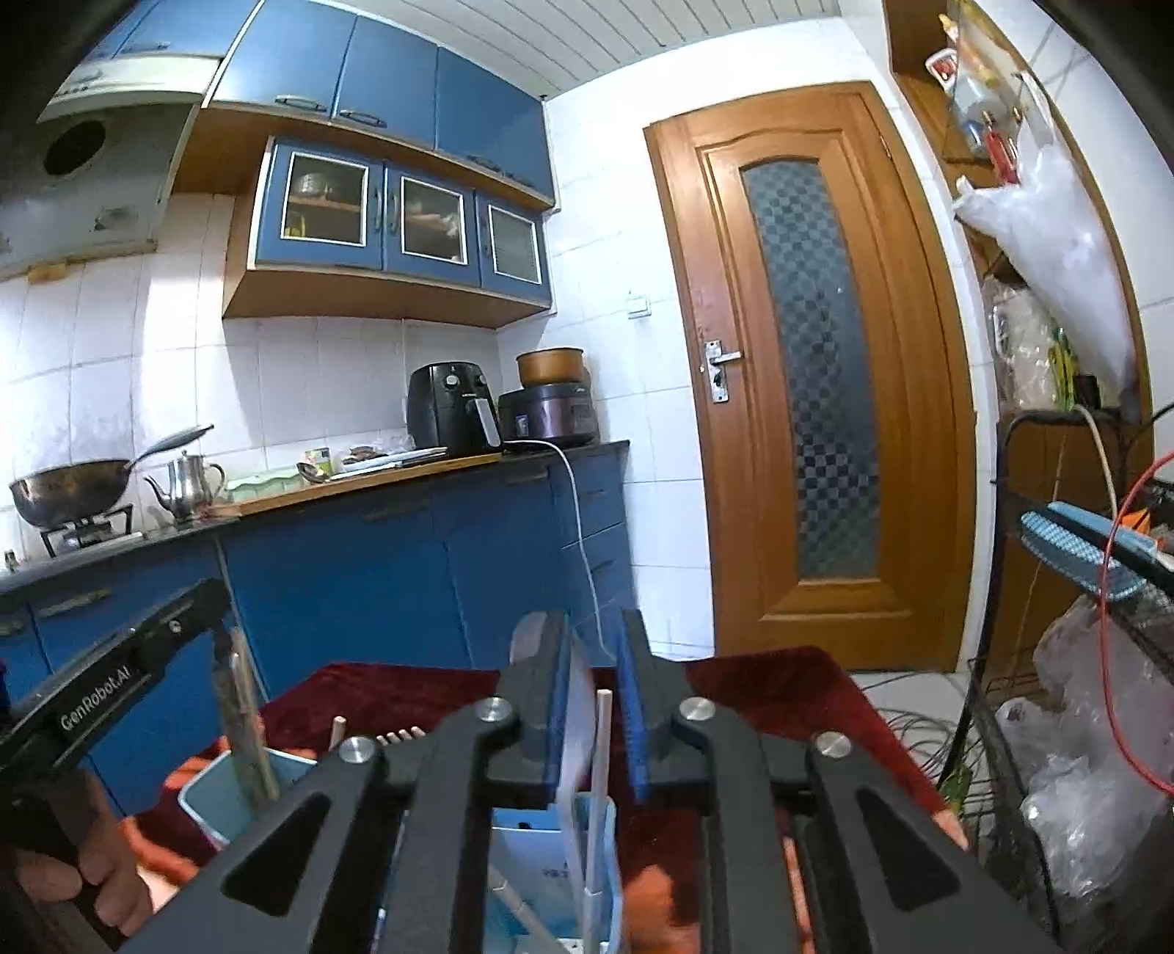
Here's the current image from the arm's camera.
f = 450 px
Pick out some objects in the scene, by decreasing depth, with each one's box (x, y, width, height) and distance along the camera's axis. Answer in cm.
1. brown metal pot: [517, 347, 72, 40]; 139.1 cm
2. dark rice cooker: [498, 382, 101, 66]; 138.2 cm
3. black air fryer: [406, 362, 95, 94]; 116.0 cm
4. wooden door: [646, 84, 328, 585]; 109.9 cm

